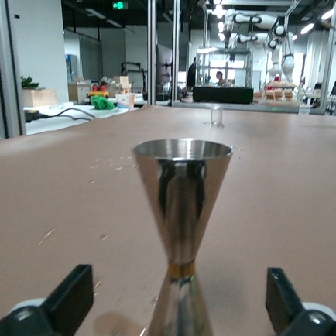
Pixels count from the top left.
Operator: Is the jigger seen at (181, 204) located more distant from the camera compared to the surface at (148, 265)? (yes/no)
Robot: No.
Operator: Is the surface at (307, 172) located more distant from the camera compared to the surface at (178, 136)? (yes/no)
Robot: No.
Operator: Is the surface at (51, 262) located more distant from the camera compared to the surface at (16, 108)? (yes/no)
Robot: No.
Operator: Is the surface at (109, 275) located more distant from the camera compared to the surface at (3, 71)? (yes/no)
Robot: No.
